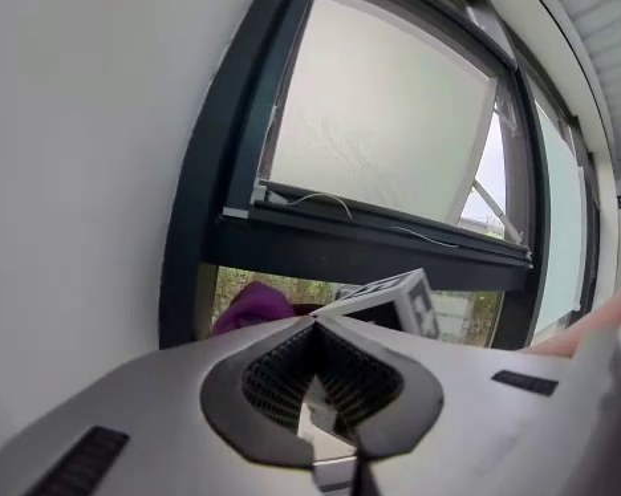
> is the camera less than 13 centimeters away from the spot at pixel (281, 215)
no
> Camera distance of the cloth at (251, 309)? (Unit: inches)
9.0 inches
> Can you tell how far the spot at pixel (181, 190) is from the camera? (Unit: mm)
190 millimeters
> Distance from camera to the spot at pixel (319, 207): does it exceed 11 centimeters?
yes
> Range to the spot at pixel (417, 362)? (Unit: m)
0.064 meters
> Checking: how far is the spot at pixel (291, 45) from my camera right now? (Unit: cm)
22.2 centimeters
